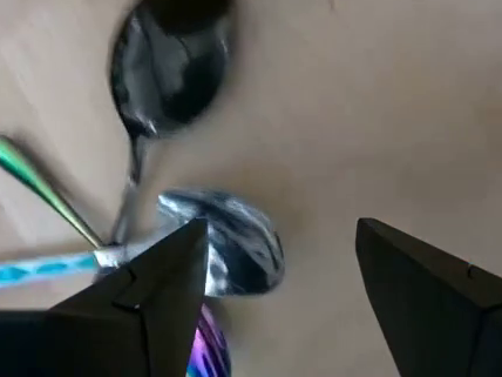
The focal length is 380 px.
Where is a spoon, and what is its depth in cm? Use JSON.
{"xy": [174, 41], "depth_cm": 10.5}
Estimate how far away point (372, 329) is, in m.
0.12
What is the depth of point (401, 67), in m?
0.10
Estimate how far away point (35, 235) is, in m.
0.17
